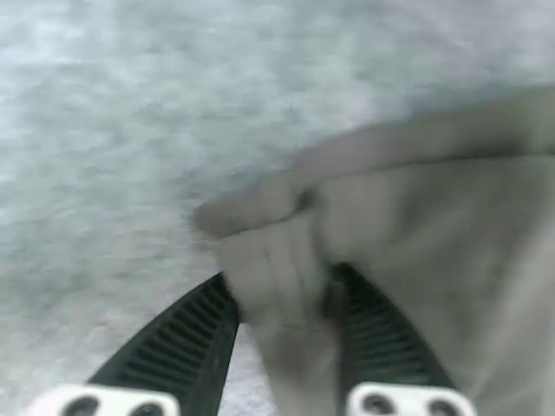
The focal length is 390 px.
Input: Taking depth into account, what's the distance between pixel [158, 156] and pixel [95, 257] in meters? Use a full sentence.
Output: The straight-line distance between pixel [158, 156] and pixel [95, 257] is 0.039 m.
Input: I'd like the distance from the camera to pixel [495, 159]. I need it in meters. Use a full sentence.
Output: The estimated depth of pixel [495, 159] from the camera is 0.103 m.
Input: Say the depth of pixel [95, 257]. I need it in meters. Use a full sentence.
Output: Looking through the camera, pixel [95, 257] is about 0.117 m away.
